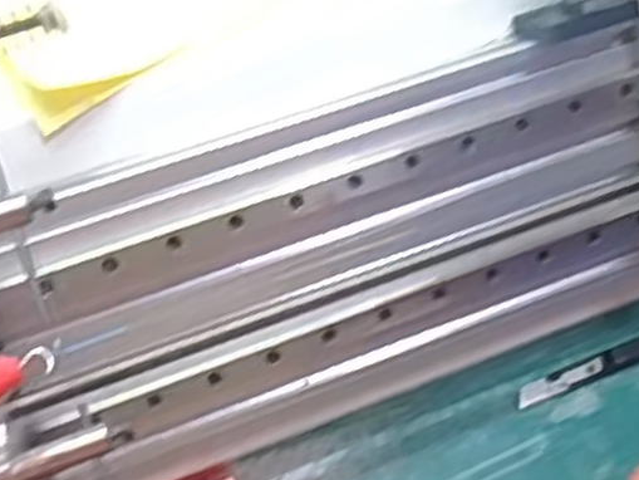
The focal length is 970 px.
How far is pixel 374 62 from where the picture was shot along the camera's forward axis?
400 millimetres

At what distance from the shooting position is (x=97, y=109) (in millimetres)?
369

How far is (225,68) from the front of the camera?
389mm

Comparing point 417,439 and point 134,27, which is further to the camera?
point 417,439

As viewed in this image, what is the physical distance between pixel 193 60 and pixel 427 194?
0.355 feet

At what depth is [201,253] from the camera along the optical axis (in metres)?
0.368

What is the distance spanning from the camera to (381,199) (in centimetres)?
38.6

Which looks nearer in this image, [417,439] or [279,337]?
[279,337]

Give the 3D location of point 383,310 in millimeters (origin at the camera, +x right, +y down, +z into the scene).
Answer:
(26, 29, 401)

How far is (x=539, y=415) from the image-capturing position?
0.456 meters

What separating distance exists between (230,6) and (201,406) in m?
0.161

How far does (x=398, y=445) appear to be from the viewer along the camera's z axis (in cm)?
44.8

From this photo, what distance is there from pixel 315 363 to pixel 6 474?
0.467 ft

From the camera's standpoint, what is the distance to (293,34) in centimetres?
39.3

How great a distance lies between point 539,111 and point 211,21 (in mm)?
139

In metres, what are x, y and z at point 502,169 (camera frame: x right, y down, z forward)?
(0.074, -0.029, 0.400)

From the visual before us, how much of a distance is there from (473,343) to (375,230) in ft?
0.374

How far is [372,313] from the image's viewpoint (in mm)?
401

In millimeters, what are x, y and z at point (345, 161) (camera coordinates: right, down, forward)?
(10, -31, 383)

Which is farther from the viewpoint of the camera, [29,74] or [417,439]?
[417,439]

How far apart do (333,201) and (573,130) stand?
0.358 feet
